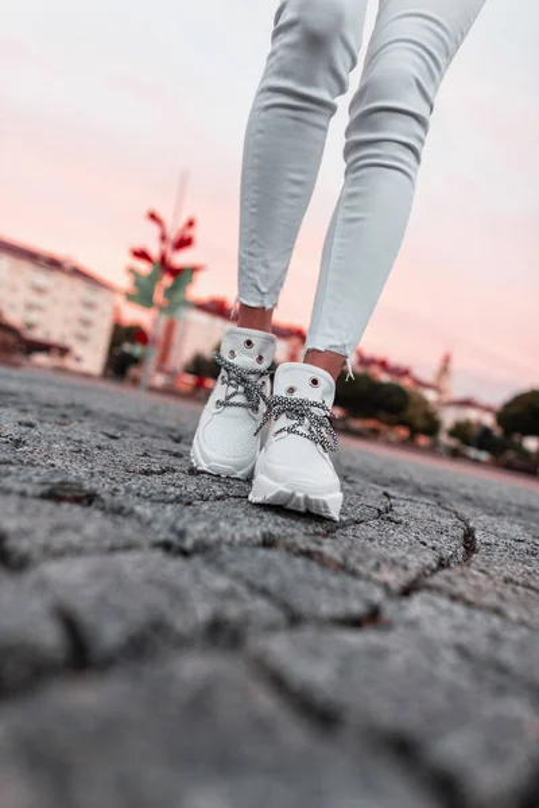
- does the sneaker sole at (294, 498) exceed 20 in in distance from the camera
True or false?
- True.
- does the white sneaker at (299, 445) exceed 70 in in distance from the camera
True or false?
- False.
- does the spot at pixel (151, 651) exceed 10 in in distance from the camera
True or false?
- True.
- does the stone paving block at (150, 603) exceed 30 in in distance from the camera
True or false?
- False.
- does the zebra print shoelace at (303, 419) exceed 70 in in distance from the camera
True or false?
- False.
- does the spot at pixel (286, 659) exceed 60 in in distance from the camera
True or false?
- False.
